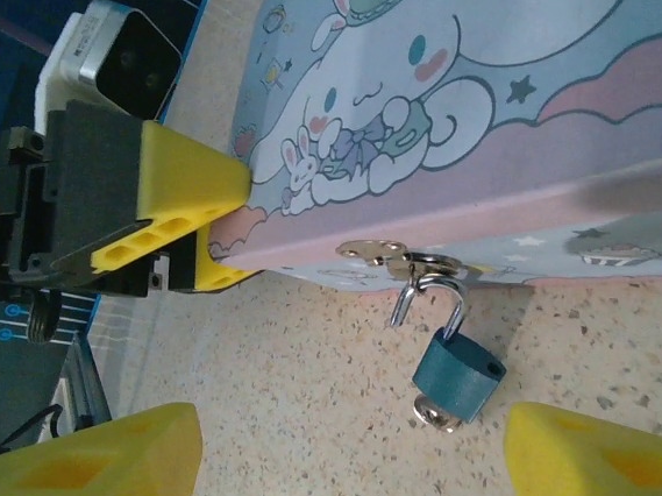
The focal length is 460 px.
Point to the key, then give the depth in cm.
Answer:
(436, 411), 16.0 cm

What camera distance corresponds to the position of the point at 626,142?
6.8 cm

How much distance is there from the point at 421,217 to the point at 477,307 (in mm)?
82

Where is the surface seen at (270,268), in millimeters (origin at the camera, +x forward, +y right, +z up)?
(162, -21, -7)

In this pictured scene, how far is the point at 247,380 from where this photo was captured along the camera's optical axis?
10.88 inches

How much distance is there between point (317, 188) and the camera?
13.1 centimetres

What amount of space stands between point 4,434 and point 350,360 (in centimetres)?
71.8

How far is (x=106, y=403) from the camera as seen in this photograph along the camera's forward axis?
0.485m

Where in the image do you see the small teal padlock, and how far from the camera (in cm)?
(460, 374), 14.0 cm

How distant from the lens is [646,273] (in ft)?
0.387

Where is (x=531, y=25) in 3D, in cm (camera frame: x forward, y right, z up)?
(8.6, 3.8, 4.3)

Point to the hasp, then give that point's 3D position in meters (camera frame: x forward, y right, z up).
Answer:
(372, 252), at (0.122, 0.011, -0.001)

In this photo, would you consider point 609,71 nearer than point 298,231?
Yes

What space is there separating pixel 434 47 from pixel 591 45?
0.039 meters

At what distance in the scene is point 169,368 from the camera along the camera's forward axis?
0.376m

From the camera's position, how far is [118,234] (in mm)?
150

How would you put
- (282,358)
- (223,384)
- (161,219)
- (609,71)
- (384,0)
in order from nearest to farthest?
1. (609,71)
2. (384,0)
3. (161,219)
4. (282,358)
5. (223,384)

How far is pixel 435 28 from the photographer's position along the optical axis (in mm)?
108

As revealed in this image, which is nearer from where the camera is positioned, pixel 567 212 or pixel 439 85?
pixel 567 212

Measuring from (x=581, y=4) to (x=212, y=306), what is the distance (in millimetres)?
309

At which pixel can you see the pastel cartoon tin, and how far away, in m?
(529, 112), 0.082 m
